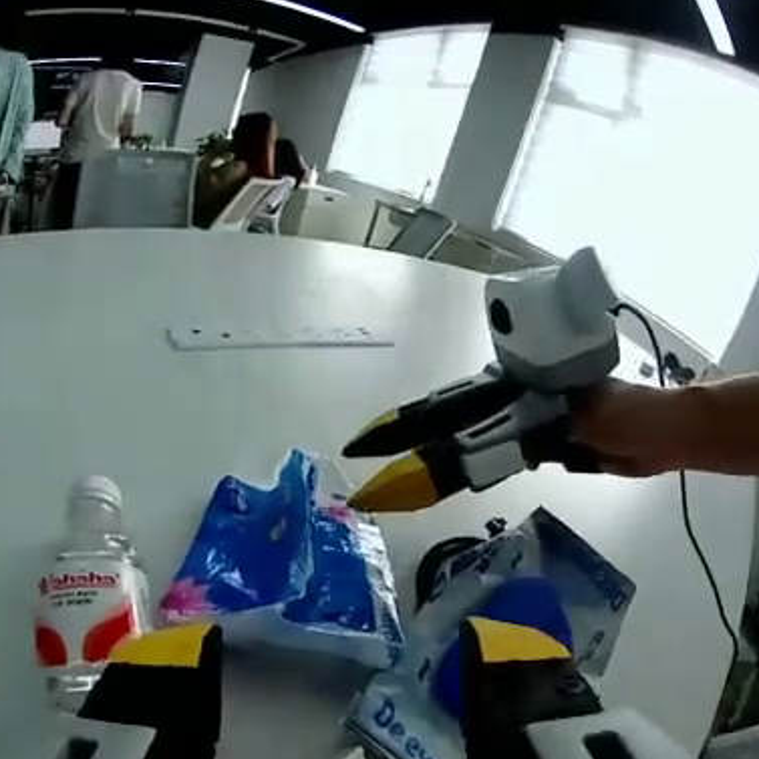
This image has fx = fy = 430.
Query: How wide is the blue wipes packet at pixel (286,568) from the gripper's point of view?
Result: approx. 10.9 cm
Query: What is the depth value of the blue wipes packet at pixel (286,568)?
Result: approx. 18.9 cm
